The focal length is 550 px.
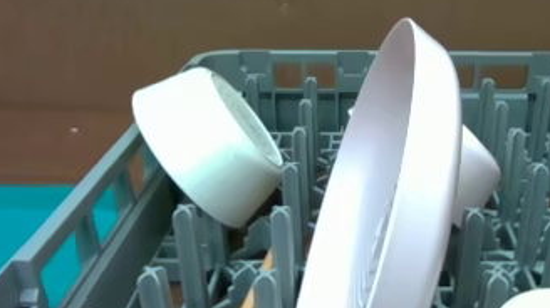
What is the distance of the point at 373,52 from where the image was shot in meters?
0.51

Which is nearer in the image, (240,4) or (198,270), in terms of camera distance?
(198,270)

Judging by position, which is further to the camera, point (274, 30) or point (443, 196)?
point (274, 30)

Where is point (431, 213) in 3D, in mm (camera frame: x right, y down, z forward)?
(42, 16, 140)

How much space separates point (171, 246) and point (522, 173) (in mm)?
259

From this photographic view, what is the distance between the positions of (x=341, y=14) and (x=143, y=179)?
11.40 inches

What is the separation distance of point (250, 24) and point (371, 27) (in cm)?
13.2

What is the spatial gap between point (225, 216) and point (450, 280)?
15.1 centimetres

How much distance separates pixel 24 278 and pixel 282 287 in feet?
0.42

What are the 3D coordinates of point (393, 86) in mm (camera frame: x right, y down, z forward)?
(58, -33, 259)

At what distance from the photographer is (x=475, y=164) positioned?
32.1 cm

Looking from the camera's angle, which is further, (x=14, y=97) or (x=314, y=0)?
(x=14, y=97)

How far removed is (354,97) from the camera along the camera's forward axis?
52.6 centimetres

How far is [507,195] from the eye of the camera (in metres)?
0.39

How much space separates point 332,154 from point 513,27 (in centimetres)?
23.7

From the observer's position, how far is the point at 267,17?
0.60 m

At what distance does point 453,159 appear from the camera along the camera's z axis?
0.488ft

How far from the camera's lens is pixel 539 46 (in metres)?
0.54

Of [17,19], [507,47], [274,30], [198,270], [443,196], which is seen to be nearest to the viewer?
[443,196]

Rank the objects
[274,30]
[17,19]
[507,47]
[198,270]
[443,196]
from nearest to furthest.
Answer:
1. [443,196]
2. [198,270]
3. [507,47]
4. [274,30]
5. [17,19]

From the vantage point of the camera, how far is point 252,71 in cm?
53.4

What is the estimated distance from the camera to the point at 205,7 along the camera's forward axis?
1.988 feet

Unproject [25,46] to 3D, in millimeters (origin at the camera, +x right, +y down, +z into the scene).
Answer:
(-285, -127, 685)
